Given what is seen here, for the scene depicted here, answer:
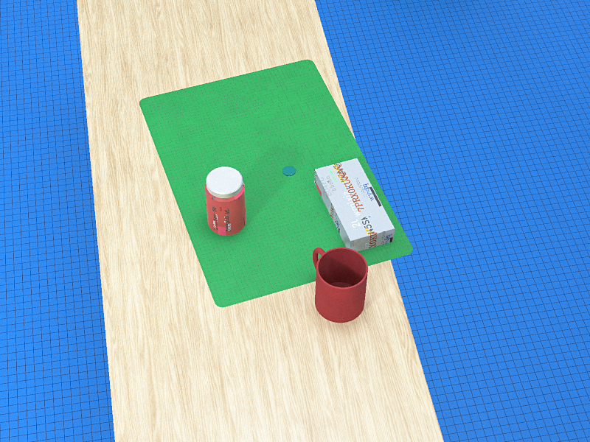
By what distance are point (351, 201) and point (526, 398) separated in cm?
81.4

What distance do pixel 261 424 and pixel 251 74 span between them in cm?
82.8

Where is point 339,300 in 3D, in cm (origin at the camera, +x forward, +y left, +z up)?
(188.9, -7.6, -13.6)

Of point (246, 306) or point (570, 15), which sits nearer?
point (246, 306)

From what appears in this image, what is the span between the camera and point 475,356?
8.712 ft

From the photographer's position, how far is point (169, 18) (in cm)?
244.3

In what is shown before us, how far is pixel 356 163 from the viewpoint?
6.972 feet

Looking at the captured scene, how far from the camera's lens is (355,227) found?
202.7cm

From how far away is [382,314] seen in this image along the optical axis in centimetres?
195.6

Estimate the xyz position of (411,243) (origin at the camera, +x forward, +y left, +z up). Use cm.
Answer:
(286.8, -30.4, -5.8)

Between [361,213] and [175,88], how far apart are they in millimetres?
522

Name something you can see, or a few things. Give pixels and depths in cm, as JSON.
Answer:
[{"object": "jar", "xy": [225, 201], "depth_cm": 197.9}, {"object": "box", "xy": [354, 205], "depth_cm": 205.9}]

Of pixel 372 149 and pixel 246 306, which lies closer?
pixel 246 306

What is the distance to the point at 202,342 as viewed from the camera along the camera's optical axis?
6.281 ft

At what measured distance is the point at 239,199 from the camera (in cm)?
199.2

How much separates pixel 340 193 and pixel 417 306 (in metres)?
0.750

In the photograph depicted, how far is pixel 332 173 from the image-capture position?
83.03 inches

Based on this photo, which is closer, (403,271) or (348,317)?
(348,317)
